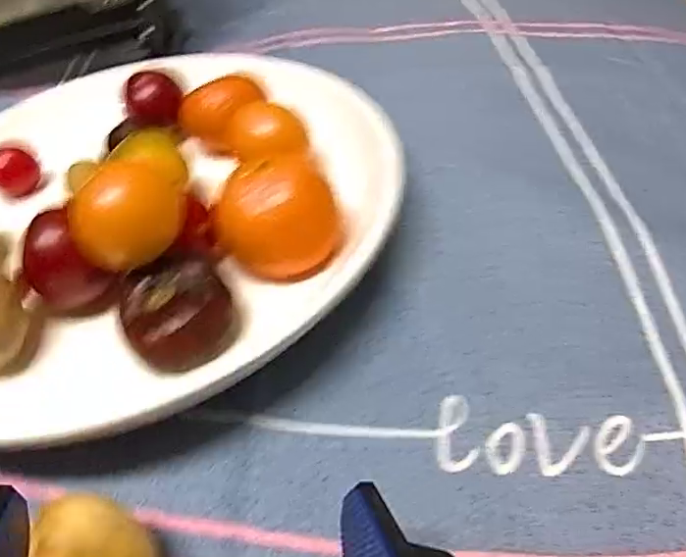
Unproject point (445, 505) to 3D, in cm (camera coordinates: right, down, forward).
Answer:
(3.0, 6.1, 15.7)

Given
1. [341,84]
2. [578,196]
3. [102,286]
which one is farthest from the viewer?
[341,84]

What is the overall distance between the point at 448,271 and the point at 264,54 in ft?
0.724

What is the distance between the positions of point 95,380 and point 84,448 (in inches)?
0.97

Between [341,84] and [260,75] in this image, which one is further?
[260,75]

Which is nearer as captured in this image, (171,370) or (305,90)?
(171,370)

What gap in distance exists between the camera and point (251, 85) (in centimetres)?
27.5

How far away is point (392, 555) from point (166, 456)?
10.4 centimetres

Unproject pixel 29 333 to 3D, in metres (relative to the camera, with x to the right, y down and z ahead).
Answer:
(-0.119, 0.020, 0.208)

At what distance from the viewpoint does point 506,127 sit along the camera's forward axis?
0.922 feet

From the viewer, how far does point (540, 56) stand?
331 mm

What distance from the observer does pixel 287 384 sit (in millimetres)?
192

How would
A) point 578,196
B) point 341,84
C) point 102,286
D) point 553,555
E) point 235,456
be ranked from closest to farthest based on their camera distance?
1. point 553,555
2. point 235,456
3. point 102,286
4. point 578,196
5. point 341,84

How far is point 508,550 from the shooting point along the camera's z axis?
5.74 inches

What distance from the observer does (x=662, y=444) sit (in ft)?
0.531

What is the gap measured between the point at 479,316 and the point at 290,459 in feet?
0.266

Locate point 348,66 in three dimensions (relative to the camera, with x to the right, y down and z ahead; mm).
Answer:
(8, -124, 341)

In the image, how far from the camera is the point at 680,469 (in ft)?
0.510

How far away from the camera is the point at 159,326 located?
0.182 meters

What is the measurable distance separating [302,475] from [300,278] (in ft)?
0.246

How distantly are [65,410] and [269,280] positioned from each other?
86 millimetres

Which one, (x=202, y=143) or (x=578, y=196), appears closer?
(x=578, y=196)

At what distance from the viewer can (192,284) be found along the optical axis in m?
0.189
